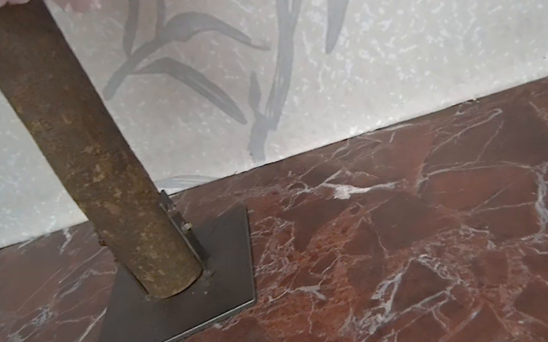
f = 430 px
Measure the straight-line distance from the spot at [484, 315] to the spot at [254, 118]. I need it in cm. 37.2 cm.
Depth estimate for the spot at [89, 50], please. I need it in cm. 55.2 cm.
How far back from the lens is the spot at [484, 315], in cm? 25.6 cm.
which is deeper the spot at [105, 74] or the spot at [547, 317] The spot at [105, 74].
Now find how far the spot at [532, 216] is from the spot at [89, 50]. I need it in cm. 50.1 cm.
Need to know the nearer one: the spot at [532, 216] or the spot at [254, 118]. The spot at [532, 216].
